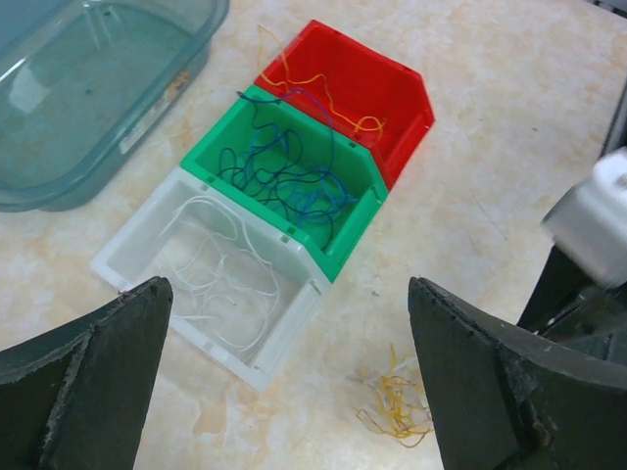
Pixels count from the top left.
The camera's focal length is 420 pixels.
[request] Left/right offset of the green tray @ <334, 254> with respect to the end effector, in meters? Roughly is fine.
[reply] It's 0.04 meters right.
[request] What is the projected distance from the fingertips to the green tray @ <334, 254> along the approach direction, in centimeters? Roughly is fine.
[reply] Looks like 17 centimeters.
